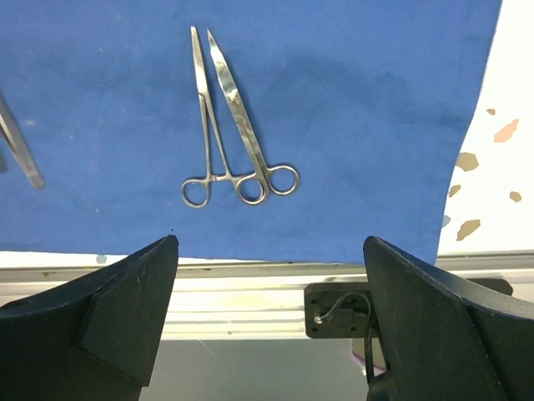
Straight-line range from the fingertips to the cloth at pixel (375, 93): 15.1 cm.
